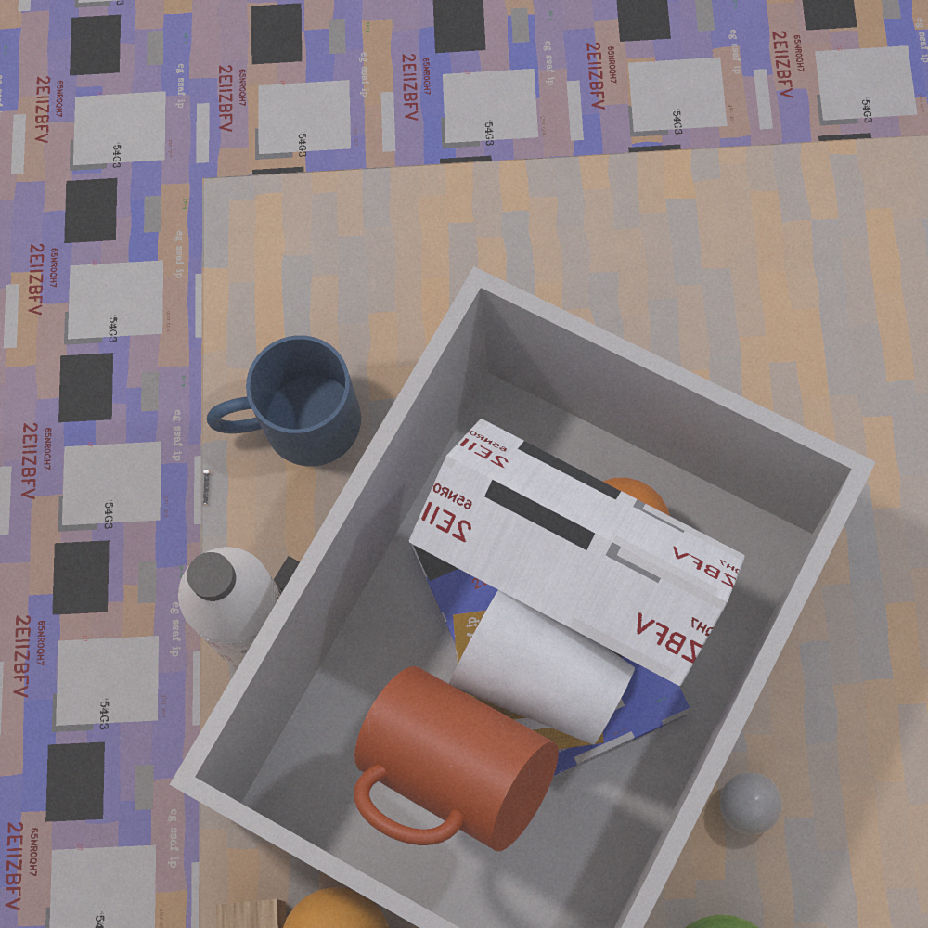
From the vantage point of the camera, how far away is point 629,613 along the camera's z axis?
1.042 meters

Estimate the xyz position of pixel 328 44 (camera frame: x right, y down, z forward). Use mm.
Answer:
(-199, -617, 2435)

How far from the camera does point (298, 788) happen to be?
1204 mm

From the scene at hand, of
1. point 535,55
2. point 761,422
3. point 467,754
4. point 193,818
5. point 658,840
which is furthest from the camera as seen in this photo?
point 535,55

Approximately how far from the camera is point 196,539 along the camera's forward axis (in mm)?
2220

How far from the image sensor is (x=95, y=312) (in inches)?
91.54

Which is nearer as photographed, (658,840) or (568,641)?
(568,641)

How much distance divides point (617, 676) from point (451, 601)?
202 mm

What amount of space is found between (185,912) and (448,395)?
1121 mm

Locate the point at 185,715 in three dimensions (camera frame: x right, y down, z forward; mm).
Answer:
(-362, 326, 2151)

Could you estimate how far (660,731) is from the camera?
1204mm

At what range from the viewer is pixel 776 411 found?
1276mm

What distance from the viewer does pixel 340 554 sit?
3.681ft

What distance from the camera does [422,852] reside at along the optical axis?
3.893ft

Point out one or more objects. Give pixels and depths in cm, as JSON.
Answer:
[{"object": "cup", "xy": [542, 670], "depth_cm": 105.2}, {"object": "box", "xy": [577, 549], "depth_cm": 103.8}]

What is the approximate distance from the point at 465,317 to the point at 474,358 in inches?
3.62

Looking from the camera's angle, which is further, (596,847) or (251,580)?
(596,847)

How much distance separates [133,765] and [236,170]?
85.3cm
